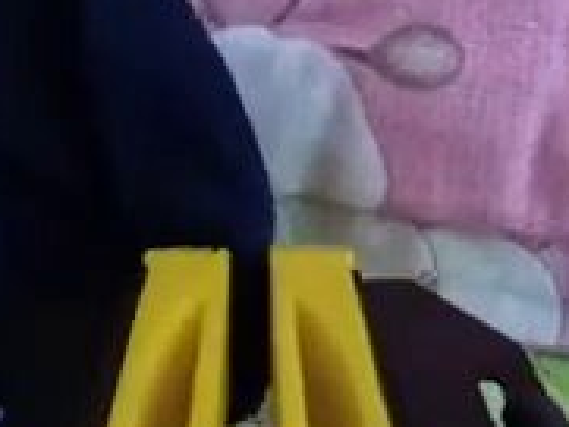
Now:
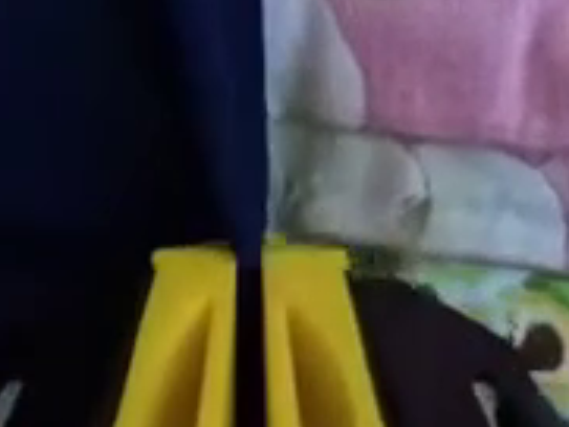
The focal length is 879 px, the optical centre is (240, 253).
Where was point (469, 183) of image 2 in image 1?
[476, 265]
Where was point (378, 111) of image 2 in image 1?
[397, 195]
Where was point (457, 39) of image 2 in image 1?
[474, 134]
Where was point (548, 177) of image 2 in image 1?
[546, 263]
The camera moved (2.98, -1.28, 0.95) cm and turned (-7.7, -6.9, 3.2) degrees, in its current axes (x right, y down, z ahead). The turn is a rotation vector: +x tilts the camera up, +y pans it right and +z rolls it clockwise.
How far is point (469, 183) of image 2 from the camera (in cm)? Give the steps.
Match in image 1: (476, 265)
Lens distortion: small
With the camera's turn undone = (476, 265) rotated by (7.7, 6.9, -3.2) degrees = (593, 127)
Shift in x = 593 - 469 = 124 px
Pixels from centre = 593 - 240 = 353 px
Depth = (focal length * move right - pixels from centre * move ahead) / shift = (879 * 2.98 - 353 * 0.95) / 124 = (2619.42 - 335.35) / 124 = 2284.07 / 124 = 18.4 cm
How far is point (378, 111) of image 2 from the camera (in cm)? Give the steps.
Match in image 1: (397, 195)
Lens distortion: small
With the camera's turn undone = (397, 195) rotated by (7.7, 6.9, -3.2) degrees = (506, 59)
Shift in x = 506 - 378 = 128 px
Pixels from centre = 506 - 240 = 266 px
Depth = (focal length * move right - pixels from centre * move ahead) / shift = (879 * 2.98 - 266 * 0.95) / 128 = (2619.42 - 252.7) / 128 = 2366.72 / 128 = 18.5 cm
